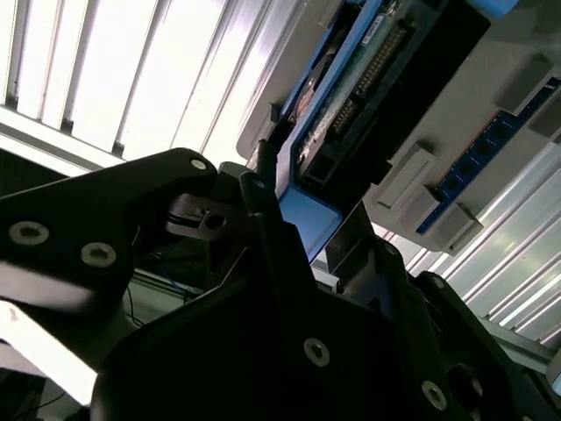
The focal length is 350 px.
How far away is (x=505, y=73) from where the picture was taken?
0.24m

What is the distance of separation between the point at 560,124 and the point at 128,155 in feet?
1.03

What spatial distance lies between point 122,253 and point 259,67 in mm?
203

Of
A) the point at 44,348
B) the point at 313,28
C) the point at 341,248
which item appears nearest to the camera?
the point at 44,348

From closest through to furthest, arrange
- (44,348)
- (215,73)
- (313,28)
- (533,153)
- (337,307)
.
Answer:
(44,348)
(337,307)
(313,28)
(215,73)
(533,153)

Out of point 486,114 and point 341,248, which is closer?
point 341,248

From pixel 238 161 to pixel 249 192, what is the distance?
17.4cm

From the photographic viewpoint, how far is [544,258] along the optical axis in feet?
1.06

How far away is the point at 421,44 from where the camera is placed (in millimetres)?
93

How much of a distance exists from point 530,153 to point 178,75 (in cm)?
26.9

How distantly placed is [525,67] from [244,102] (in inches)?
7.65

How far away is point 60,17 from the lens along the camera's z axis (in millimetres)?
224

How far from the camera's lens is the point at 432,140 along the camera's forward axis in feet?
0.85

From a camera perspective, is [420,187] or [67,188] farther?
[420,187]

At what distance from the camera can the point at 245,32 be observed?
0.752ft

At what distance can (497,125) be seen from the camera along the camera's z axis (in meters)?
0.24

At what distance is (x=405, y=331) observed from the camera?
0.08 meters

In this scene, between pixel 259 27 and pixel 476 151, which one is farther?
pixel 476 151

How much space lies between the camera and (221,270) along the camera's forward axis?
0.10m

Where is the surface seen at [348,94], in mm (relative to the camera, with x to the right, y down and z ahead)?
(21, -35, 105)

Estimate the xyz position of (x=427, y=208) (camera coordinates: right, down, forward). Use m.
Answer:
(0.113, 0.000, 0.264)

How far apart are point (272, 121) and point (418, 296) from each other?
0.16 m

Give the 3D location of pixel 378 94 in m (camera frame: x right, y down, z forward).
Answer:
(0.029, -0.033, 0.101)
